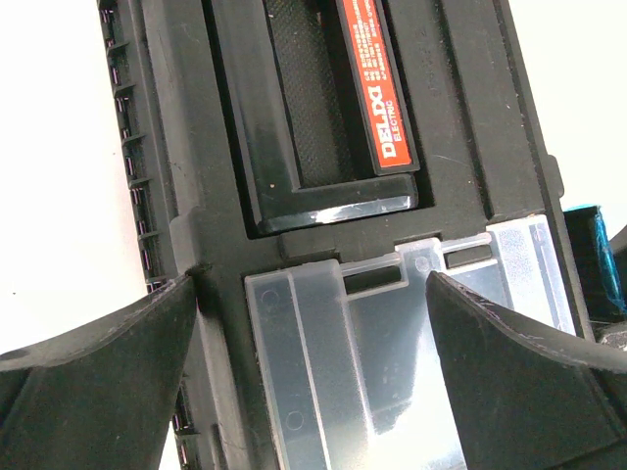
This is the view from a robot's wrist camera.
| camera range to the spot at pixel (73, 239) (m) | 0.288 |
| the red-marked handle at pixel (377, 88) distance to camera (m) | 0.163 |
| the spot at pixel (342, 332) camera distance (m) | 0.142 |
